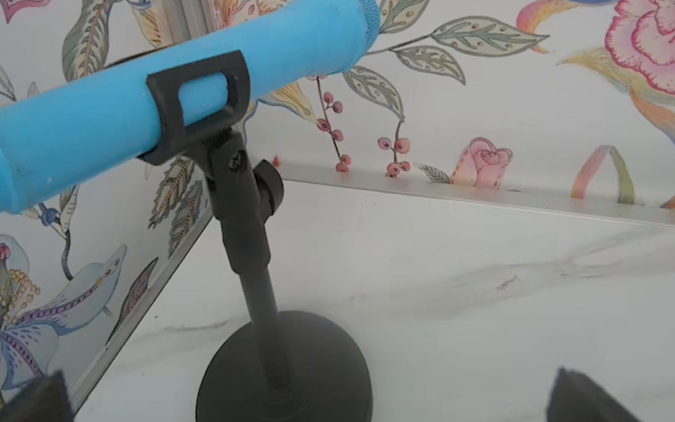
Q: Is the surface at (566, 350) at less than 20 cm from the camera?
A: Nope.
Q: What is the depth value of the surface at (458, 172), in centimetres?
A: Approximately 51.3 cm.
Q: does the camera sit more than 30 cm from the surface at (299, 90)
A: Yep.
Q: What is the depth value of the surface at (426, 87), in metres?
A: Approximately 0.465 m.
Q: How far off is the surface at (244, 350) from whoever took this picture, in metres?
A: Approximately 0.357 m.
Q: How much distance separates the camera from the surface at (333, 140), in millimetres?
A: Approximately 536 mm.
